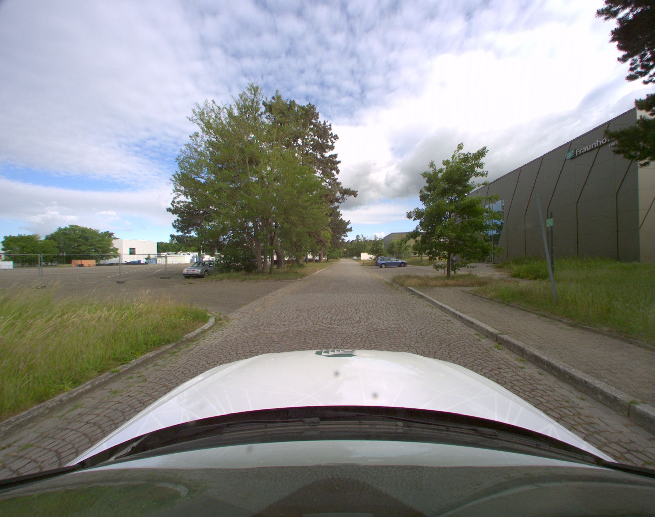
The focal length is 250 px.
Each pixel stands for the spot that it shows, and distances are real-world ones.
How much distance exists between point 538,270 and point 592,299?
33.1 ft

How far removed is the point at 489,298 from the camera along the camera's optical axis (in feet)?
25.2

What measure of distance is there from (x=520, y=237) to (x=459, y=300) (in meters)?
23.4

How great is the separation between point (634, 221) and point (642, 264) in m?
3.48

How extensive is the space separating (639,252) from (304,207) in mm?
20864

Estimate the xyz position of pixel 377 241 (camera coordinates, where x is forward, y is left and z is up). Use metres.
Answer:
(45.23, -8.34, 2.81)

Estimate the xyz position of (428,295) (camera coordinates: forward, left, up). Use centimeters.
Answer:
(909, -359, -139)

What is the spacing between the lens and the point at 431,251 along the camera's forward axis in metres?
14.0

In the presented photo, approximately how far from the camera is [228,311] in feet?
25.9

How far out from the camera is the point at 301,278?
1868cm

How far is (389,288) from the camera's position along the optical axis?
470 inches

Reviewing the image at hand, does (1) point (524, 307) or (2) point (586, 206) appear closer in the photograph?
(1) point (524, 307)

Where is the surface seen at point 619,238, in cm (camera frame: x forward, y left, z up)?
(1600, -1877, 116)

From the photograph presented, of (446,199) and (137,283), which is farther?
(137,283)

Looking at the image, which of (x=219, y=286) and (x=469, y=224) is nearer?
(x=469, y=224)

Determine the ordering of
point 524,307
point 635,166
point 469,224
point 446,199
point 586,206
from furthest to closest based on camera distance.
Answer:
point 586,206
point 446,199
point 469,224
point 635,166
point 524,307

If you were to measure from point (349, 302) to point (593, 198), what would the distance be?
21301 mm

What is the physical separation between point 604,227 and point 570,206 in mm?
3233

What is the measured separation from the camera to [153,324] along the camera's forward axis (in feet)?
15.7

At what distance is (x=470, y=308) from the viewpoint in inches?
266

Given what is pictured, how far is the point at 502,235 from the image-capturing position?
2803cm

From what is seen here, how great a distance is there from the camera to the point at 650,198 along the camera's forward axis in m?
14.9

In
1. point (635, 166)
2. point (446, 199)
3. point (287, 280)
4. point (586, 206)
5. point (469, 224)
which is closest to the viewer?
point (635, 166)
